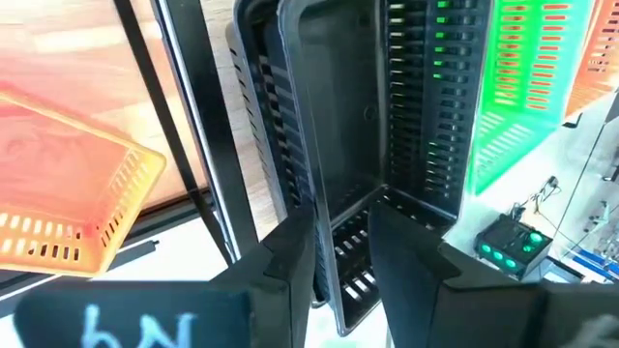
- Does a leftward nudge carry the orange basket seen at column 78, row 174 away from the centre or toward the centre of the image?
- Away from the centre
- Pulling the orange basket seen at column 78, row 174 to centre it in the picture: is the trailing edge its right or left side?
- Left
